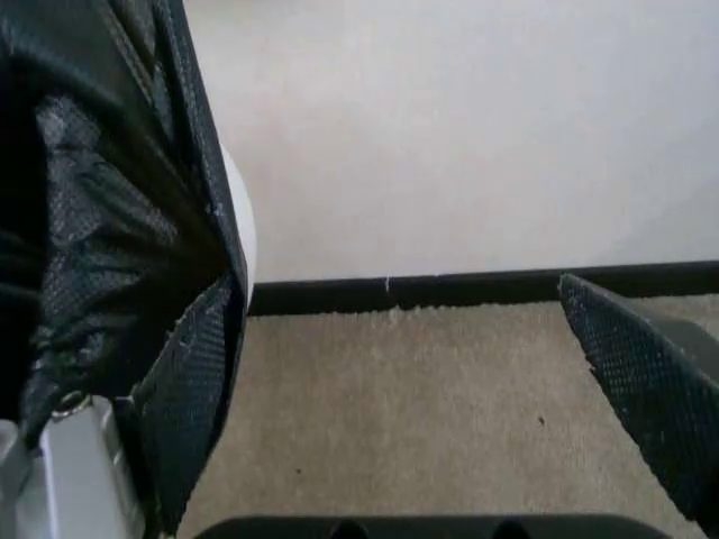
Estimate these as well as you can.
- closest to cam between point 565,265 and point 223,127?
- point 223,127
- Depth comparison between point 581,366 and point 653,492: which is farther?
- point 581,366
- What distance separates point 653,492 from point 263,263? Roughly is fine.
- about 54 cm
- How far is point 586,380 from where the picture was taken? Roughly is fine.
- about 50 cm
